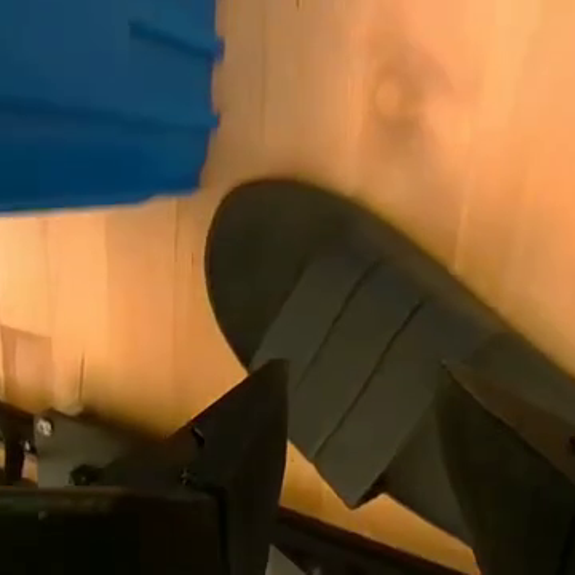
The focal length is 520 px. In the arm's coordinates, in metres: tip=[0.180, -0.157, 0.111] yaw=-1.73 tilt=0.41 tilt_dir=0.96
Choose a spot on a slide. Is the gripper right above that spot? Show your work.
Slide: at (390, 376)
Spot straight below the gripper: (417, 302)
Gap right in the image ≈ -0.009 m
Gap up in the image ≈ -0.029 m
Image right, in the arm's axes = (cos(yaw), sin(yaw)) = (cos(-1.73), sin(-1.73)) = (-0.159, -0.987)
Image up, in the arm's axes = (-sin(yaw), cos(yaw)) = (0.987, -0.159)
Move = gap right × image right + gap up × image up = -0.009 × (-0.159, -0.987) + (-0.029) × (0.987, -0.159) = (-0.027, 0.013) m
New position = tip + move = (0.180, -0.157) + (-0.027, 0.013) = (0.153, -0.144) m
Distance to move = √((-0.027)² + 0.013²) = 0.030 m
Lined up (within 0.02 m)? 0.030 ≥ 0.02, so no
